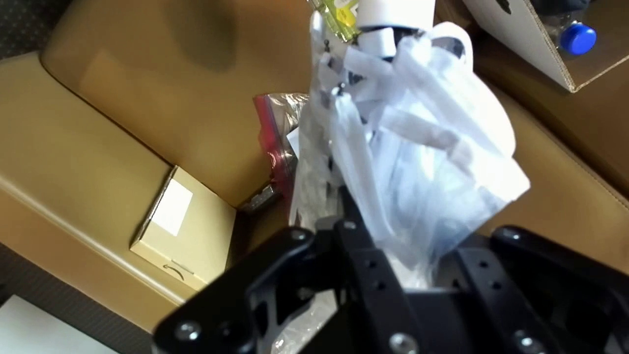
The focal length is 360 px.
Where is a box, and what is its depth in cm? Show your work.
Pixel: (182, 240)
Opposite edges: (152, 208), (228, 252)
Size in the image = sqrt((228 - 152)**2 + (252 - 208)**2) = 88 px
Real size ~ 16.4 cm
Distance from the camera = focal length * real size / size in the image = 360 * 16.4 / 88 = 67.1 cm
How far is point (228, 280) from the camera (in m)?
0.097
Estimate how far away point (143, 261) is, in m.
0.566
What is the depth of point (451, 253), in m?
0.106
